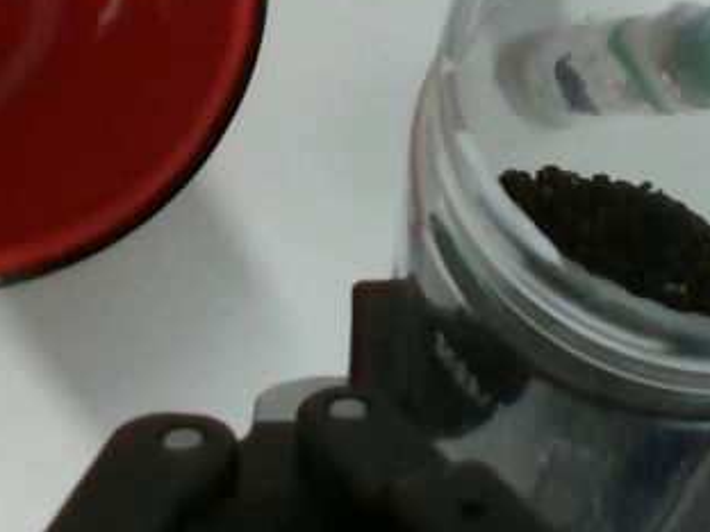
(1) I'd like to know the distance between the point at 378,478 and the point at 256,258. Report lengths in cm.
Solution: I'd say 27.0 centimetres.
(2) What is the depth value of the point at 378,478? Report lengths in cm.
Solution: 12.9 centimetres or so.
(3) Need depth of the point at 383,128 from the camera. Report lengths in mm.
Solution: About 415 millimetres.
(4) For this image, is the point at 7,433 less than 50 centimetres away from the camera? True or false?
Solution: true
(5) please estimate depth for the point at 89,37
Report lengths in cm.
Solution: I'd estimate 35.2 centimetres.
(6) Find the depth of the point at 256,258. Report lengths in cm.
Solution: That's 39.6 centimetres.
